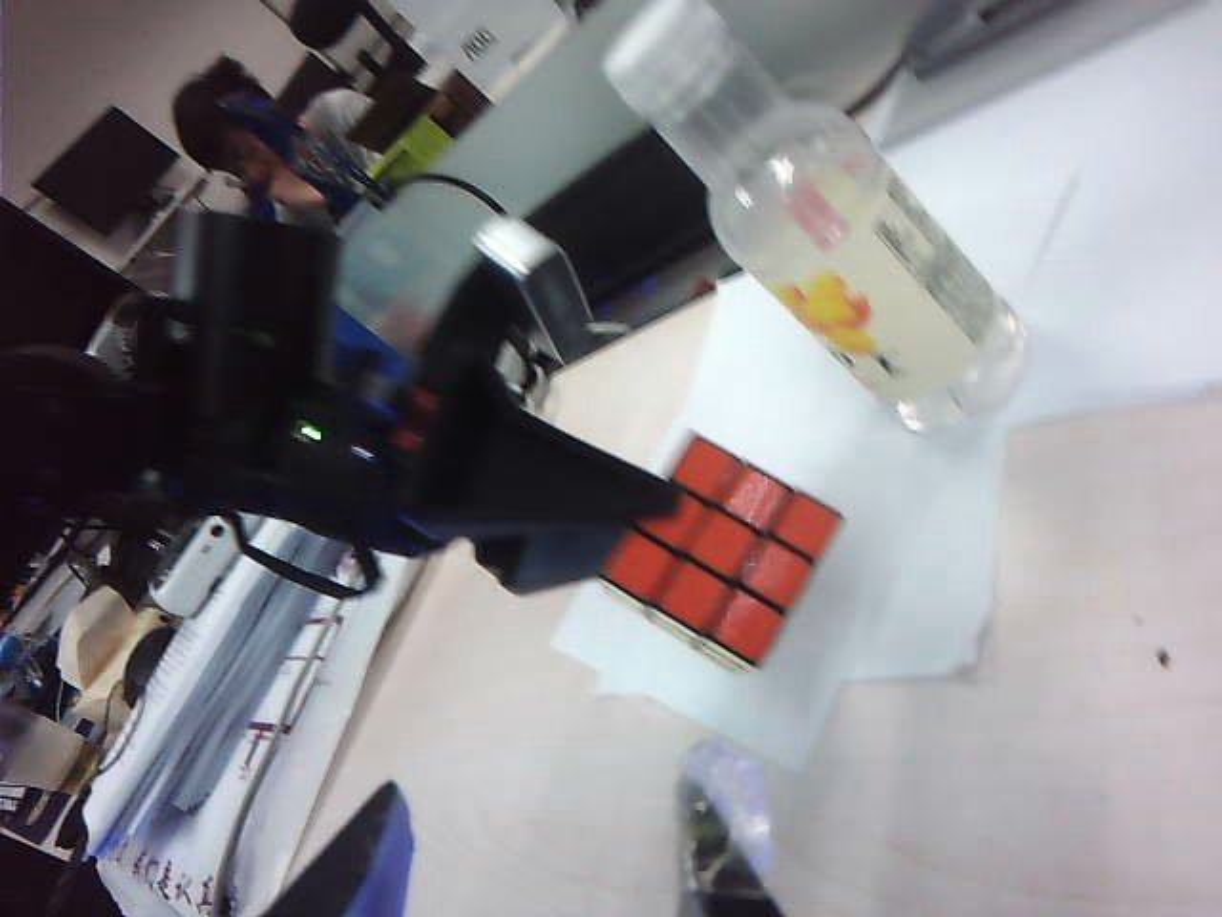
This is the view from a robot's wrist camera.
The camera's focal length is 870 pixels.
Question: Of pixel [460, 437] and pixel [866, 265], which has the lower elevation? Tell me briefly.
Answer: It's pixel [866, 265].

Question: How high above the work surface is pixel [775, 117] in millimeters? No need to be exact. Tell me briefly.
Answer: It's 149 mm up.

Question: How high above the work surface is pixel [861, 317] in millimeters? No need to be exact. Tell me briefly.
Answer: It's 75 mm up.

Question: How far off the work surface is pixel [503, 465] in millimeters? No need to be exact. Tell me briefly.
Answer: Its height is 157 mm.

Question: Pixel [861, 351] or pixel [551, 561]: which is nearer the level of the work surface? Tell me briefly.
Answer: It's pixel [861, 351].

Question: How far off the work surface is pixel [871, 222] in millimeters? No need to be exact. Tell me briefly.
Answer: It's 102 mm up.

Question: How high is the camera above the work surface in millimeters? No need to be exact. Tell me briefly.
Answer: The camera is at 263 mm.

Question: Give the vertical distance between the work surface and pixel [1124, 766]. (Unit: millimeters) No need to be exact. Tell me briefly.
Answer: Its height is 0 mm.

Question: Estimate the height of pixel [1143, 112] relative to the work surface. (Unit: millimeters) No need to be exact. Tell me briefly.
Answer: Its height is 0 mm.

